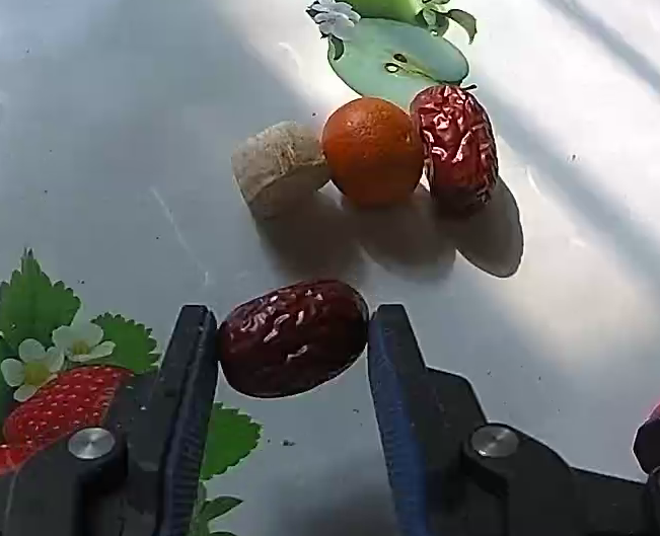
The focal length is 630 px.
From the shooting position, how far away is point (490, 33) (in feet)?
0.846

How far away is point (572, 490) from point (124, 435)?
0.062m

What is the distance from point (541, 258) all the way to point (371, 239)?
60mm

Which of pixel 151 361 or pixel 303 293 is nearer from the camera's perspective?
pixel 303 293

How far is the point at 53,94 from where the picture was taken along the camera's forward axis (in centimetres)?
19.1

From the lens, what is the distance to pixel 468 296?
0.621 feet

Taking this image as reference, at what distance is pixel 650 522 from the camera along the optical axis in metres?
0.072

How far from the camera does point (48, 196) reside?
0.568 ft

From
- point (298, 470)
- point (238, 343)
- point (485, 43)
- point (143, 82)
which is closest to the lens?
point (238, 343)

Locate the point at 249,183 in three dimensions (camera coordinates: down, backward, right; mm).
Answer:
(-23, -170, -22)

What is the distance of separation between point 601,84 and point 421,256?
14.1 centimetres

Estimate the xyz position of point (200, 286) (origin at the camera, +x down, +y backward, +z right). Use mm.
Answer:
(6, -172, -36)

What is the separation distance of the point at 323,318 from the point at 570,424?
0.097m

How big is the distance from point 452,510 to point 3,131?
0.576 feet

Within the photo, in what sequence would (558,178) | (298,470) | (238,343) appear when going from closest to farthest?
(238,343)
(298,470)
(558,178)

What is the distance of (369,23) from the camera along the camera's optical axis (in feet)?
0.800

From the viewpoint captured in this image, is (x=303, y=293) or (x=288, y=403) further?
(x=288, y=403)

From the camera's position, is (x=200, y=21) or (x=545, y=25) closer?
(x=200, y=21)

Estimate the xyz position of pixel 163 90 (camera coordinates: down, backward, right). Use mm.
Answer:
(-60, -202, -57)

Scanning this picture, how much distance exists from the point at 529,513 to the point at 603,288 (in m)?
0.149

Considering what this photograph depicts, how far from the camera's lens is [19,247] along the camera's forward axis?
16.3 centimetres

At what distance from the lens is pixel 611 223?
0.217 metres

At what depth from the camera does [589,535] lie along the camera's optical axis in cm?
6.7
